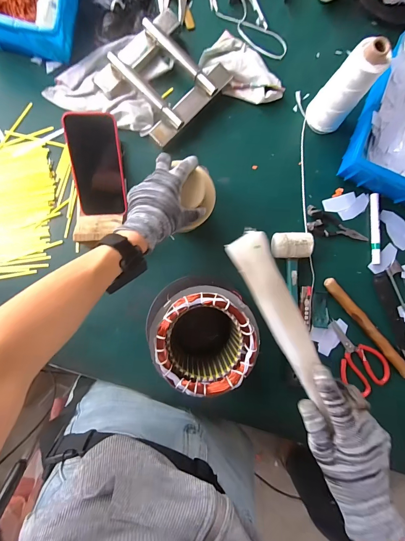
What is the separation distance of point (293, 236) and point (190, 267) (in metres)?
0.205

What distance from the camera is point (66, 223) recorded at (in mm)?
545

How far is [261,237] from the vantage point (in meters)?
0.270

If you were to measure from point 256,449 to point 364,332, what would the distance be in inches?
36.63

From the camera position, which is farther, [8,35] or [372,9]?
[372,9]

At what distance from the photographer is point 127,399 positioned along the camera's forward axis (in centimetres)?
50.6

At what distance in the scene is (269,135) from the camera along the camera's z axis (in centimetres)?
58.1

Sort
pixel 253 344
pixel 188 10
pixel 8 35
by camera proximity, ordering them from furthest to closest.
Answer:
pixel 188 10
pixel 8 35
pixel 253 344

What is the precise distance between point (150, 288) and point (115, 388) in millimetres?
194

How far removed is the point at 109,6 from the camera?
1.730 feet

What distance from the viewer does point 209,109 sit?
57.8 cm

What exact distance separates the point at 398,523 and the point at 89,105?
746mm

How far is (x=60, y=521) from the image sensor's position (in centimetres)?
28.2

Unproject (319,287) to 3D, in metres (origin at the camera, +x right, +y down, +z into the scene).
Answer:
(0.231, 0.034, 0.567)

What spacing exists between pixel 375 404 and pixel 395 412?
0.036 metres

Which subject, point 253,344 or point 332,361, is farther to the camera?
point 332,361

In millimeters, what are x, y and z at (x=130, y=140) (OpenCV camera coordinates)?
(-138, -250, 554)

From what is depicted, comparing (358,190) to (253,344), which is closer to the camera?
(253,344)

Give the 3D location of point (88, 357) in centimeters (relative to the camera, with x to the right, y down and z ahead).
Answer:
(-20.2, 15.5, 51.2)

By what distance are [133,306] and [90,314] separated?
0.079m

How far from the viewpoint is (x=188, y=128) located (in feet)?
1.871

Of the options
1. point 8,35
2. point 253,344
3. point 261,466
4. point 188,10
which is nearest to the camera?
point 253,344

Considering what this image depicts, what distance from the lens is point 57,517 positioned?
0.286m
